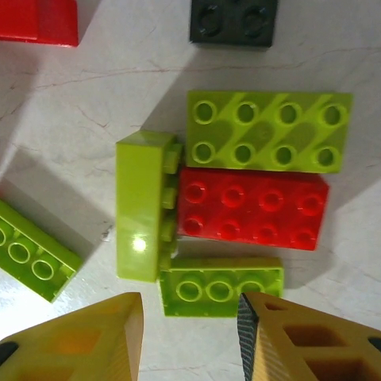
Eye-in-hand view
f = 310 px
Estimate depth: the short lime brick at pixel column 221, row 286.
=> 0.164 m.
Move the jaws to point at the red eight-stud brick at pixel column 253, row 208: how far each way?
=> Right 0.027 m / up 0.007 m.
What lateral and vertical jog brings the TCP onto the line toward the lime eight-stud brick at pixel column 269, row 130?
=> Right 0.031 m / up 0.040 m.
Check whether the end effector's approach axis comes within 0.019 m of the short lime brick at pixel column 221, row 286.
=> No.
